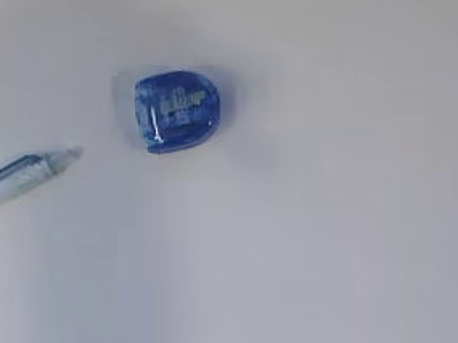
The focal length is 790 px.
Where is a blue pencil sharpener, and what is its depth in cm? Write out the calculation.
Position in the image: (175, 102)
Edges: (136, 120), (219, 99)
Size in the image = √((219 − 136)² + (120 − 99)²) = 86 px
Real size ≈ 4.0 cm
Distance = focal length × real size ÷ size in the image = 790 × 4.0 ÷ 86 = 36.7 cm
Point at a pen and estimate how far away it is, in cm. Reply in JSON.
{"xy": [29, 171], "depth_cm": 38.6}
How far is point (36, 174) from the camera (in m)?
0.39
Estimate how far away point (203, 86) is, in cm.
37.1
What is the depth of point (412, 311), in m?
0.37
